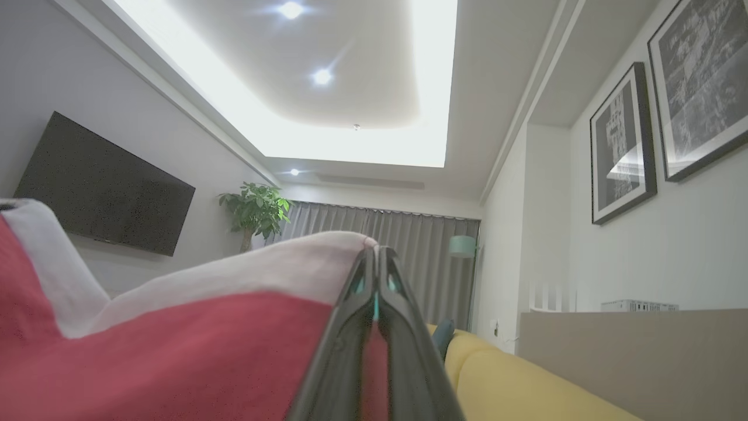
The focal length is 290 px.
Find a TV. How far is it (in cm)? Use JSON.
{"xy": [118, 202], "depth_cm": 226.4}
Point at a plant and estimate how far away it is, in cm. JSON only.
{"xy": [258, 205], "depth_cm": 354.3}
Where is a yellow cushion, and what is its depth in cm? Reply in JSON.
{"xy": [507, 389], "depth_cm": 71.4}
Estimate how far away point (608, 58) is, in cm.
150.2
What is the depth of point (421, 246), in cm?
391.3
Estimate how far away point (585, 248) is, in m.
1.563
